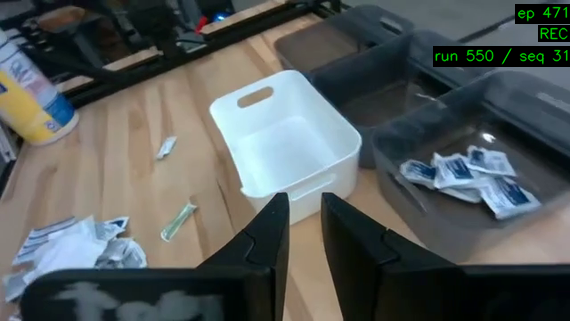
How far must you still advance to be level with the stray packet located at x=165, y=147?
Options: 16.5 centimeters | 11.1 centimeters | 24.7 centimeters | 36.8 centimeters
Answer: 36.8 centimeters
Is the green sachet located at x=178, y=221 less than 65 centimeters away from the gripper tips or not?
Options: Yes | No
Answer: Yes
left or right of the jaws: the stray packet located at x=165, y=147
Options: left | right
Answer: left
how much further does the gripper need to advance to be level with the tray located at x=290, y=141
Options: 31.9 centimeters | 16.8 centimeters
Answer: 31.9 centimeters
